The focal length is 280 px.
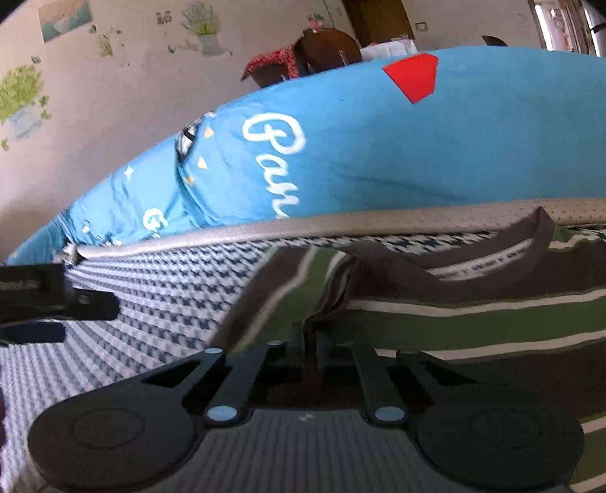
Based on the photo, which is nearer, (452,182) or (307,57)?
(452,182)

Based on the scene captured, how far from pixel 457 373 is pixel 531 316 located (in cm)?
10.5

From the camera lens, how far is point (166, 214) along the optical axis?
1.500 ft

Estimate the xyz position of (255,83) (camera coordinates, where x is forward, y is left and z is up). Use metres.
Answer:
(1.724, 0.330, 1.128)

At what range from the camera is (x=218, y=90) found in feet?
5.10

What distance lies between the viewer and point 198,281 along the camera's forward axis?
1.004ft

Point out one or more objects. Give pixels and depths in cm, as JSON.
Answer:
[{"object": "houndstooth mattress", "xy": [180, 287], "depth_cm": 31.0}]

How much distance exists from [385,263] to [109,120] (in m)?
1.58

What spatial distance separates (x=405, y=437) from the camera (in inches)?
1.80

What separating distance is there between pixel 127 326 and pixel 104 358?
0.168ft

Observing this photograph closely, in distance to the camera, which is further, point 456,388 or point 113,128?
point 113,128

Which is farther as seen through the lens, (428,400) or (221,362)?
(221,362)

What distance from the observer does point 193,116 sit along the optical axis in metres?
1.47

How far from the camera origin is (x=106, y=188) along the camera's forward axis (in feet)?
1.82

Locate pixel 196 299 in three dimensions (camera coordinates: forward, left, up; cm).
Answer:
(27.6, 10.9, -5.3)

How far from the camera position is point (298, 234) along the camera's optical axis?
0.31 meters

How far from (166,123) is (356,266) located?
1596mm

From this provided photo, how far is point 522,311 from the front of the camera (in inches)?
5.08
